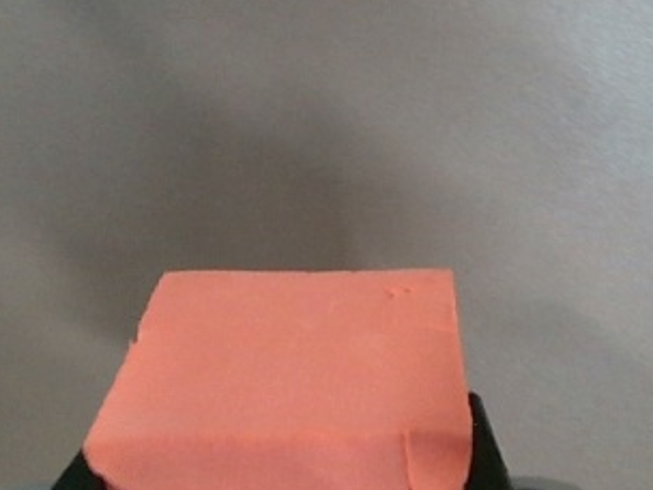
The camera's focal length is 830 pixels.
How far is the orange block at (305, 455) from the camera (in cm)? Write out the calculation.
Physical span: about 5.8 cm
Opposite edges: (86, 455), (469, 455)
Apparent span = 469 - 86 = 383 px
Distance from the camera = focal length * physical span / apparent span = 830 * 5.8 / 383 = 12.6 cm
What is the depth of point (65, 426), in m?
0.260
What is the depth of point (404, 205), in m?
0.235
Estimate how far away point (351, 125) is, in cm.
23.4
